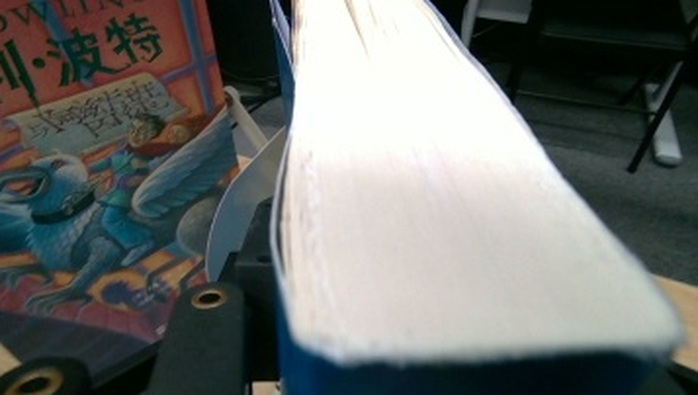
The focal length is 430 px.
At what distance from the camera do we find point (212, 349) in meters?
0.063

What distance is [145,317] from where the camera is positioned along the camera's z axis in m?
0.284

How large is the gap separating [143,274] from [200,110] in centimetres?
11.6

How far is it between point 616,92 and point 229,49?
156.8 centimetres

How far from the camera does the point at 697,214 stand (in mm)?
1285

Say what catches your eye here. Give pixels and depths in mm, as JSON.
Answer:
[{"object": "white bookend", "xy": [237, 200], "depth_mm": 209}]

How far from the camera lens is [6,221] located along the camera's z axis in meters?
0.199

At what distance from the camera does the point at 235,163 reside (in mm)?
288

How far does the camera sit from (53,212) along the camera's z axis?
8.48 inches

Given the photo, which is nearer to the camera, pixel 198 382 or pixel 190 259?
pixel 198 382

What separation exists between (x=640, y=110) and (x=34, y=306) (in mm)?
1948

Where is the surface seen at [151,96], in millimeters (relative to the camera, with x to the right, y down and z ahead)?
(-108, -55, 226)

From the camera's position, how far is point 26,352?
9.05 inches

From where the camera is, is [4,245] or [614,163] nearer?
[4,245]

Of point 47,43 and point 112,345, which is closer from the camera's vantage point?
point 47,43

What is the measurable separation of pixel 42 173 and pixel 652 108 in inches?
73.69

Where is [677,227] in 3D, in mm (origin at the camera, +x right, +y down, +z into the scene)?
(927, 86, 1246)

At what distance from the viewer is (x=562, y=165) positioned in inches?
56.37
